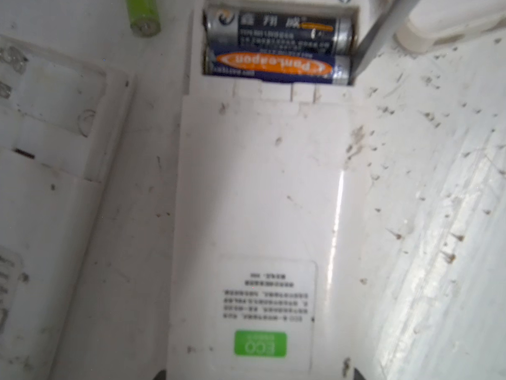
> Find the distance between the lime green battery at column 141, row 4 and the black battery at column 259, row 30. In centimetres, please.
around 4.5 cm
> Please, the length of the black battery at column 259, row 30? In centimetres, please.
around 4.3 cm
